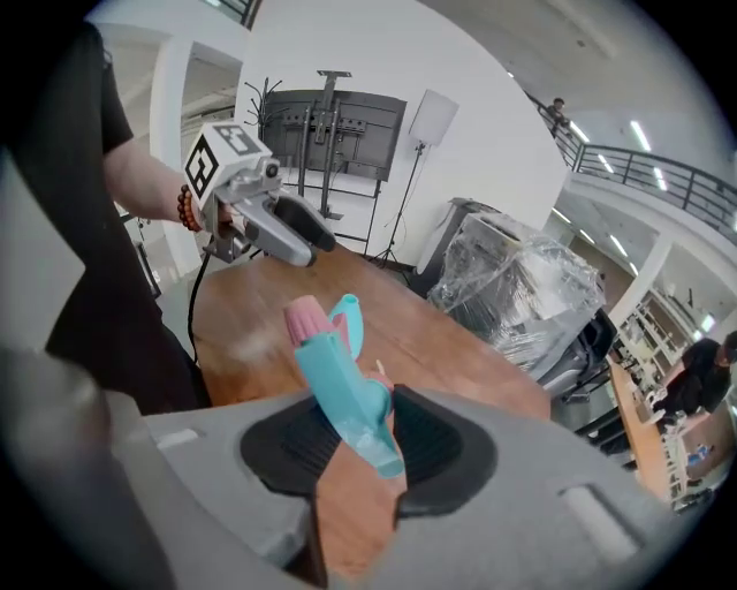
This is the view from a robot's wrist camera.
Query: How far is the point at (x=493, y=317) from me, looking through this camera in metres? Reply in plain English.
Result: About 0.535 m from the camera.
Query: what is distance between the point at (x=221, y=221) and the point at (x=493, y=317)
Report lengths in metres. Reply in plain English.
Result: Just about 0.726 m.
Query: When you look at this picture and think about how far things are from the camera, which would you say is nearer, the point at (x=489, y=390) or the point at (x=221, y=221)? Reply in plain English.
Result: Looks like the point at (x=221, y=221).
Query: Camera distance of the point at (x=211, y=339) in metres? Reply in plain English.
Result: 0.299 m, roughly.
